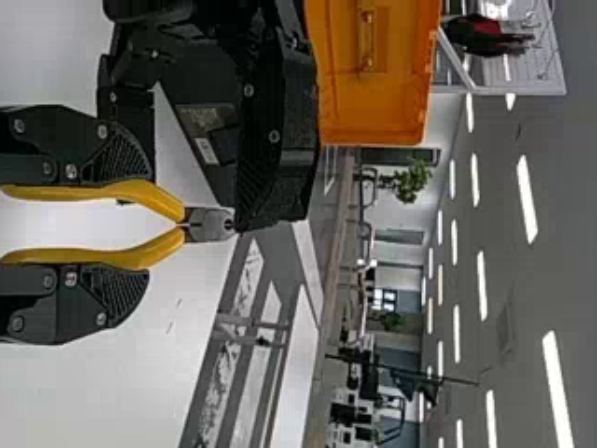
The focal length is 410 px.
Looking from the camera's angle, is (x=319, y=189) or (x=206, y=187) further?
(x=319, y=189)

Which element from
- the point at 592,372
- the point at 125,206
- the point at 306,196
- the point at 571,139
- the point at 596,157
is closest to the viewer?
the point at 125,206

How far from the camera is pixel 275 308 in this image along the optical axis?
3.995 m

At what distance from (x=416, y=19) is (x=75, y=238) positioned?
20.04 inches

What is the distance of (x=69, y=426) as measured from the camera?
1.221 feet

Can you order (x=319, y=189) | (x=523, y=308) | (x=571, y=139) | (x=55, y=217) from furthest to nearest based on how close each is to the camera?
1. (x=319, y=189)
2. (x=523, y=308)
3. (x=571, y=139)
4. (x=55, y=217)

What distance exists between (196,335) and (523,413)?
5367mm

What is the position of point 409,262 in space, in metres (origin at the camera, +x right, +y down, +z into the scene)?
(3.004, 1.043, 11.206)

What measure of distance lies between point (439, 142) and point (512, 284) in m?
5.053

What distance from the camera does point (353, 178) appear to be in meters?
9.615

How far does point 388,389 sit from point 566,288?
8.784 meters

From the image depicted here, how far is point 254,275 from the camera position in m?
3.329

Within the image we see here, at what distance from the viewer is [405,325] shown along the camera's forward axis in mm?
10891

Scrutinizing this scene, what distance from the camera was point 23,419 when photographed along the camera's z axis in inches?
12.63

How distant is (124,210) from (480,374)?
24.656 feet

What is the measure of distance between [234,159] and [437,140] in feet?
32.835

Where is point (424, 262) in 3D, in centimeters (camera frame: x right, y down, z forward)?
(331.4, 101.3, 1089.9)

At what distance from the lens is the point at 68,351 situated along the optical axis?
36.4cm

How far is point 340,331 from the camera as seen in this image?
787.6 centimetres

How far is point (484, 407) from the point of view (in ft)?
20.600

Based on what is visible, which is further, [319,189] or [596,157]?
[319,189]

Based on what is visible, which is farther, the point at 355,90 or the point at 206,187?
the point at 355,90

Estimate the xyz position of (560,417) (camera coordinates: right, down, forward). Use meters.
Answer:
(2.352, 1.740, 3.744)
